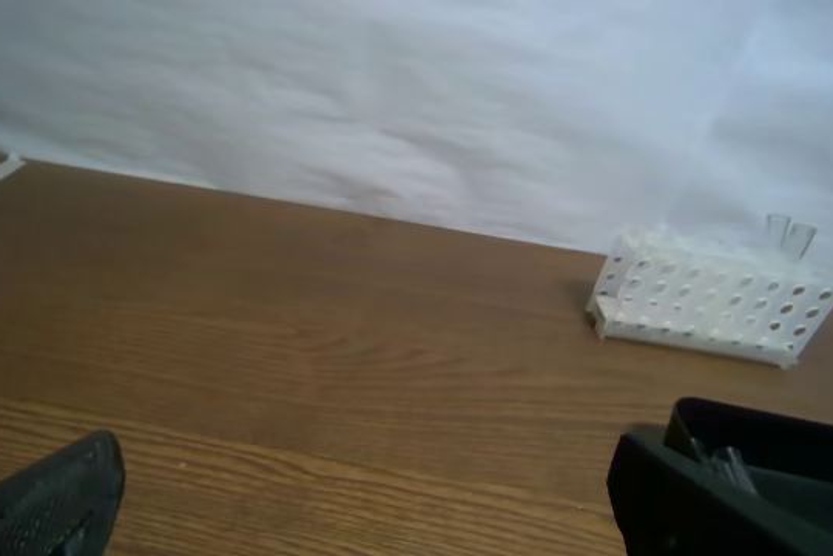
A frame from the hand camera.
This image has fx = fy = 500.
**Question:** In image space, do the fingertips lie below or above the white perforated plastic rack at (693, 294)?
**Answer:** below

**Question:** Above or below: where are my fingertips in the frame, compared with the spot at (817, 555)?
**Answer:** above

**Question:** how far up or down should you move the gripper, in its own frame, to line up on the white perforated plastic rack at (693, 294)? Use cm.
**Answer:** down: 13.2

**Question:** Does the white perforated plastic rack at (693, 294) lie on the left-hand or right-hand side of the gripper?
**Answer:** right

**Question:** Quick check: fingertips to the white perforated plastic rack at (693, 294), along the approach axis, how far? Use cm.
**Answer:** 33.0

